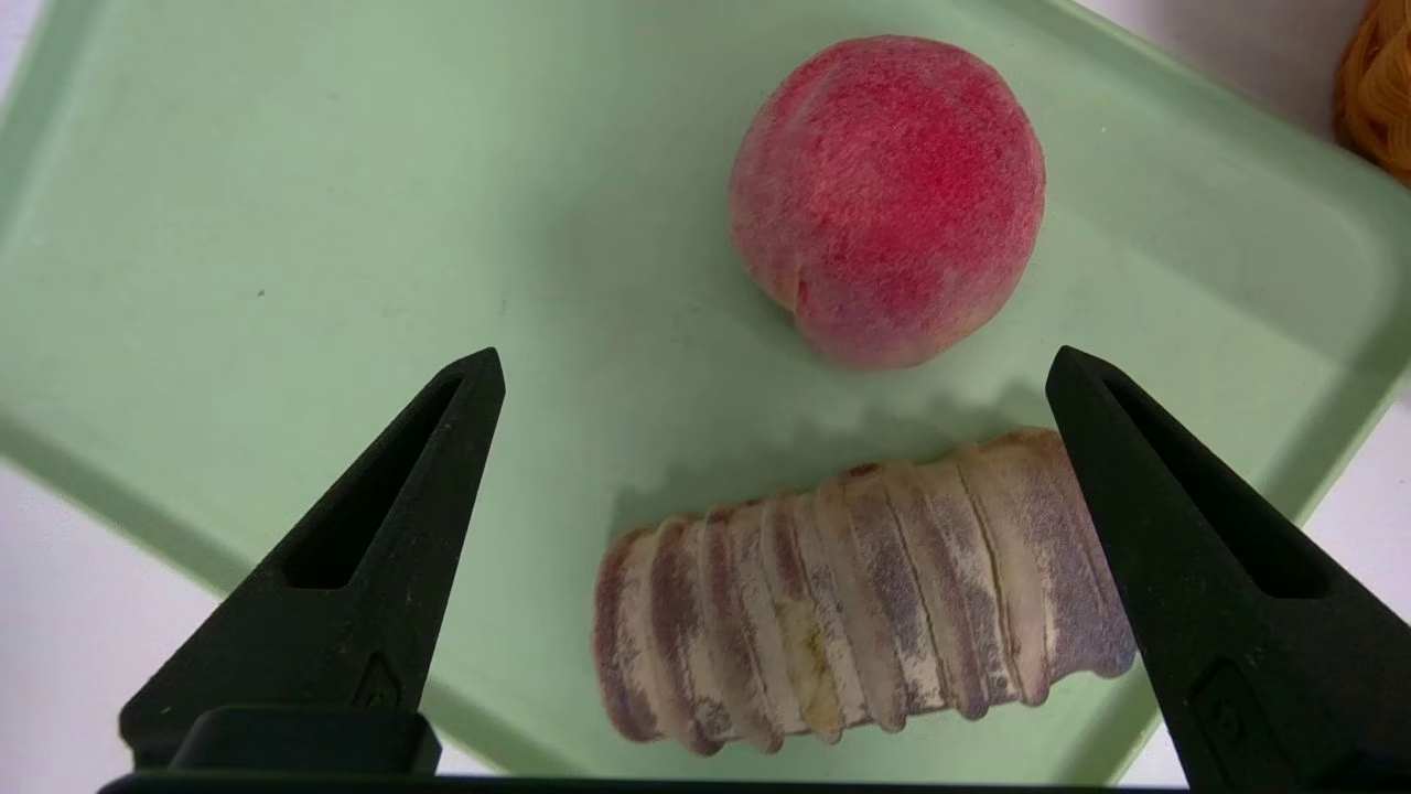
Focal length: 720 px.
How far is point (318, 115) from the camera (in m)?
0.22
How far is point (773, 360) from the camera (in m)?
0.21
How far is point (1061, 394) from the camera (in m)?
0.11
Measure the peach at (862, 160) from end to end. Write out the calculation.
Physical span ≈ 6.7 cm
Edges: (789, 75), (995, 314)
Span in pixels = sqrt((995 - 789)^2 + (314 - 75)^2) = 316 px
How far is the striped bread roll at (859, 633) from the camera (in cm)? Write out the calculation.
Physical span ≈ 6.2 cm
Edges: (824, 481), (881, 727)
Span in pixels = sqrt((881 - 824)^2 + (727 - 481)^2) = 253 px
Depth = focal length * physical span / span in pixels = 720 * 6.2 / 253 = 17.6 cm
